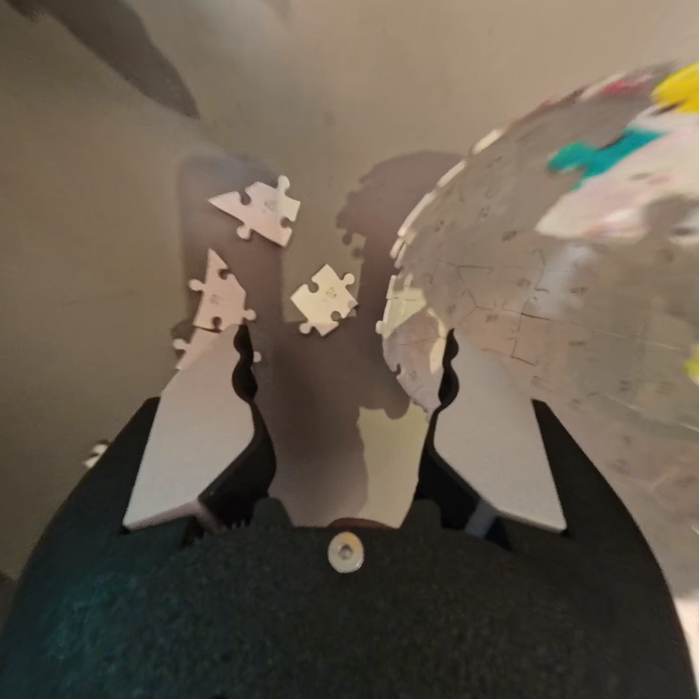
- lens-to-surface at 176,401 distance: 3.3 in.
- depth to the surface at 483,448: 2.8 in.
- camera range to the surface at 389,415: 6.8 in.
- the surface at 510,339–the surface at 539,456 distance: 1.3 in.
